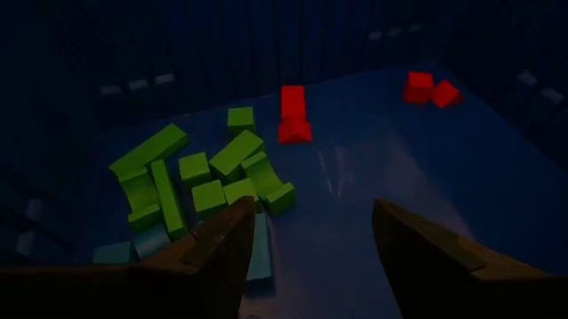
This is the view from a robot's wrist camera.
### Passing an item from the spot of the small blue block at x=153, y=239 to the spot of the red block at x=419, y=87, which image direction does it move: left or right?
right

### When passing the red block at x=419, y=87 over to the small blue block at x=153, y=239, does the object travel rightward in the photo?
no

